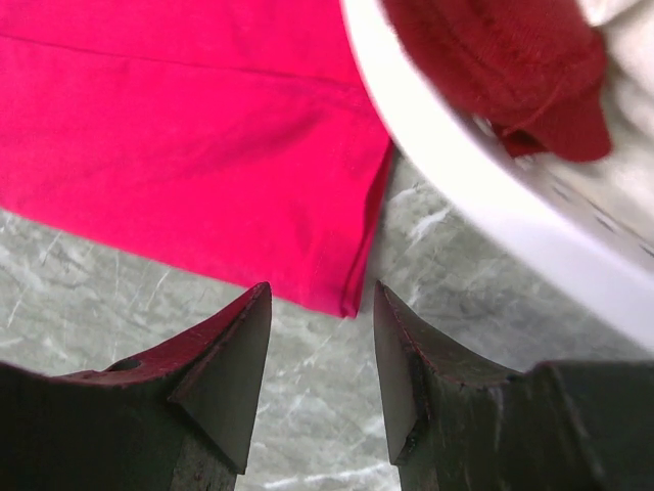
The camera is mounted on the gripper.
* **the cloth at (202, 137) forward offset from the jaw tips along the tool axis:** 78 millimetres.
